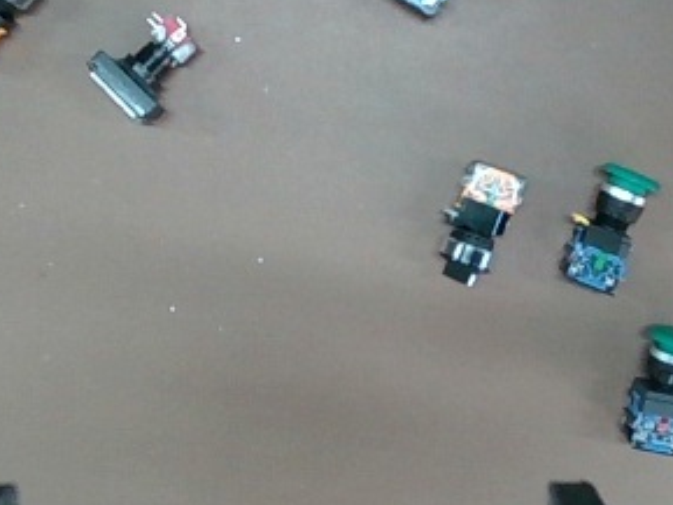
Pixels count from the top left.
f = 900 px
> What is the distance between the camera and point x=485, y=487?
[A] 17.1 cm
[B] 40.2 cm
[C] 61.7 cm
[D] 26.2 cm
[C] 61.7 cm
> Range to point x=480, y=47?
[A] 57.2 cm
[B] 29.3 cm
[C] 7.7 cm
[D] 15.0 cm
[A] 57.2 cm
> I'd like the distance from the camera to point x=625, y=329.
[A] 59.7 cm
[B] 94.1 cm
[A] 59.7 cm
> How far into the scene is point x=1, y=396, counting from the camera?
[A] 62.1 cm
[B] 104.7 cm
[A] 62.1 cm
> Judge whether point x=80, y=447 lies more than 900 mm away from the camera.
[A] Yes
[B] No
[B] No
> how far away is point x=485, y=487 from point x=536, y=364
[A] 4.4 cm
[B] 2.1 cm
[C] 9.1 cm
[C] 9.1 cm
